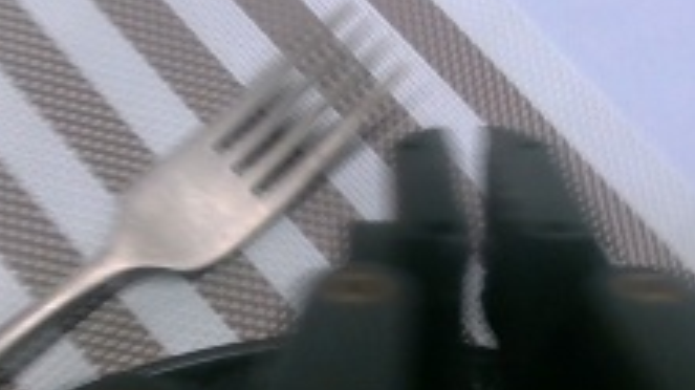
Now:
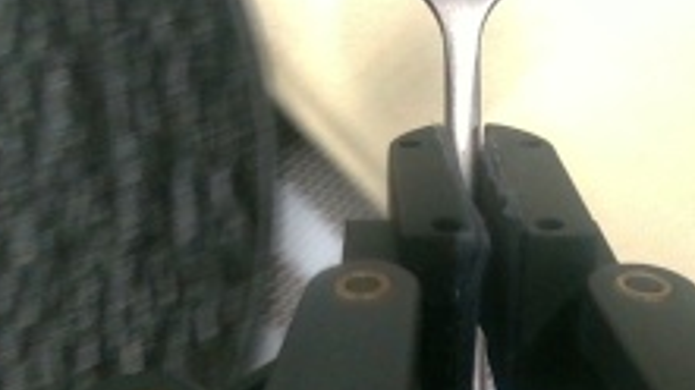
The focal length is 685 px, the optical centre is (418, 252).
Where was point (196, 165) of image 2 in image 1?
out of view
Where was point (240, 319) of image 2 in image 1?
out of view
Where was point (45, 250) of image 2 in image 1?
out of view
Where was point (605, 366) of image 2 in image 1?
on the gripper
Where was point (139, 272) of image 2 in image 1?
out of view
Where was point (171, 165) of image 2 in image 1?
out of view
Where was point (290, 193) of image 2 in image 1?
out of view
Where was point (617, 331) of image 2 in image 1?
on the gripper
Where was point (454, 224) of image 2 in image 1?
on the gripper
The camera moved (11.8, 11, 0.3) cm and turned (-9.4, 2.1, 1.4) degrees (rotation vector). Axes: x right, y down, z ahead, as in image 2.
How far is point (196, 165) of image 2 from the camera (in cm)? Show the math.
Same point in image 1: out of view, so can't triangulate
Depth by eye ≈ 12.1 cm
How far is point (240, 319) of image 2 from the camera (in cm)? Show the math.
Same point in image 1: out of view, so can't triangulate
Depth by eye ≈ 11.8 cm
